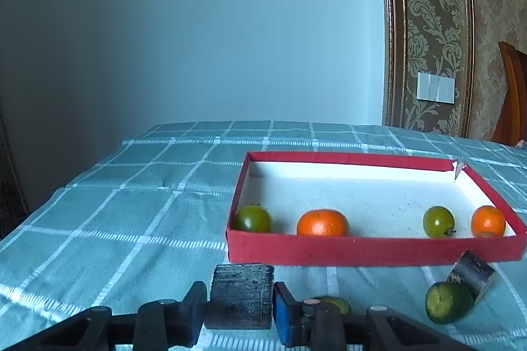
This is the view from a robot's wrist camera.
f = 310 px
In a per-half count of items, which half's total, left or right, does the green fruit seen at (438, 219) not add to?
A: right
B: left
B
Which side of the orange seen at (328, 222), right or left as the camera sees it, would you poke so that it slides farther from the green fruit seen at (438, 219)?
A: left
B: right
B
